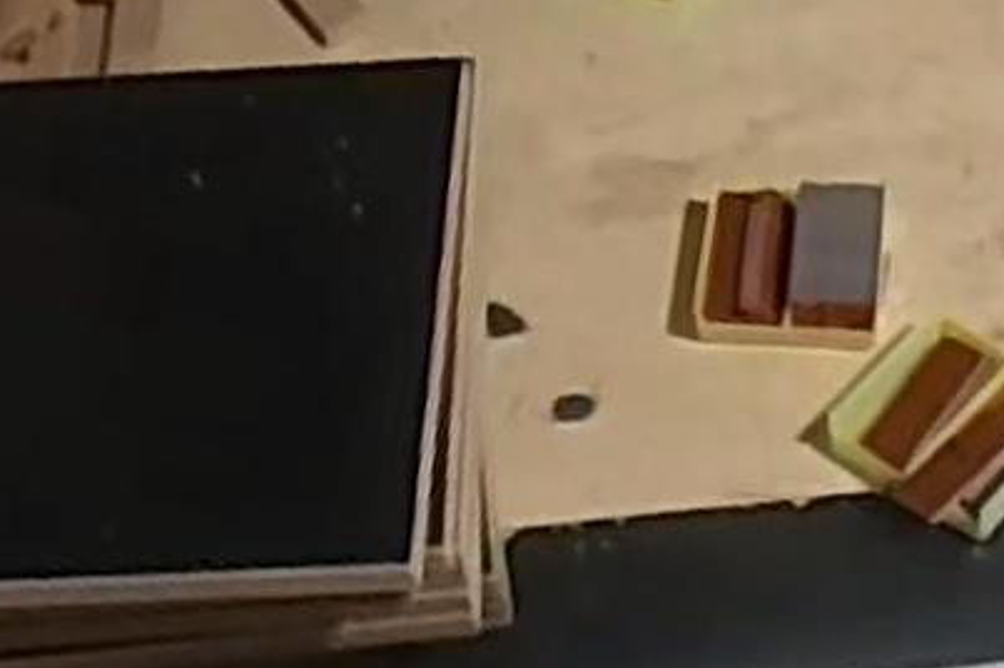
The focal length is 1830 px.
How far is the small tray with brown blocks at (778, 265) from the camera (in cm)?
64.5
